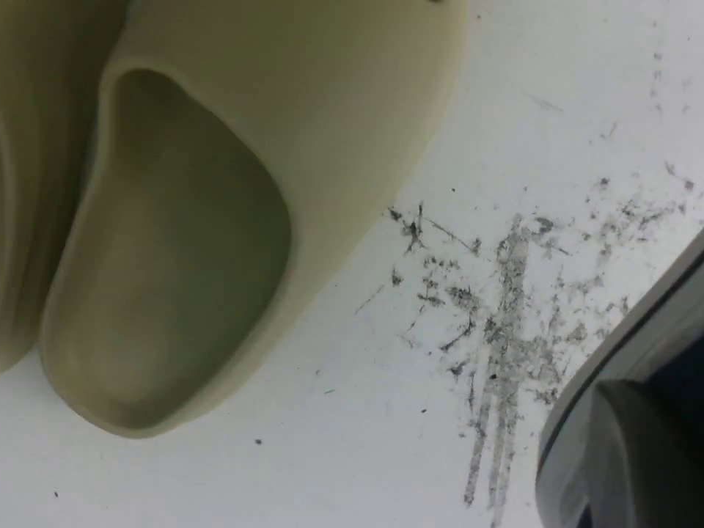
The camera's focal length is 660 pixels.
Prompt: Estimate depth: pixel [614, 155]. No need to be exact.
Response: about 28 centimetres

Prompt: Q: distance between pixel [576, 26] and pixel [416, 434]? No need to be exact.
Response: about 19 centimetres

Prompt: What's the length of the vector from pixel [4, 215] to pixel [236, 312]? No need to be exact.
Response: about 11 centimetres

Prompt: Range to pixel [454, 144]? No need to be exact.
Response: about 29 centimetres

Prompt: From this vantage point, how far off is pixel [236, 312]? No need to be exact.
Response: about 28 centimetres

